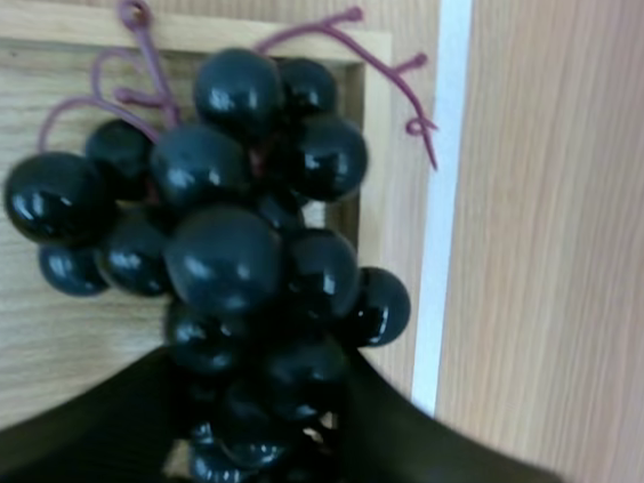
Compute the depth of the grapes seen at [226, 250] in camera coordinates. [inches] 3.0 in.
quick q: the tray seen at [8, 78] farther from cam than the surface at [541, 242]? No.
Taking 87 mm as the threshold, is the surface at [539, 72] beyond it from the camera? Yes.
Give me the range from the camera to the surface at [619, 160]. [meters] 0.190 m.
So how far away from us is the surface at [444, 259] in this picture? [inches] 7.0 in.
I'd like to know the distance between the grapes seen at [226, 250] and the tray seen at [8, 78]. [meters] 0.084 m.
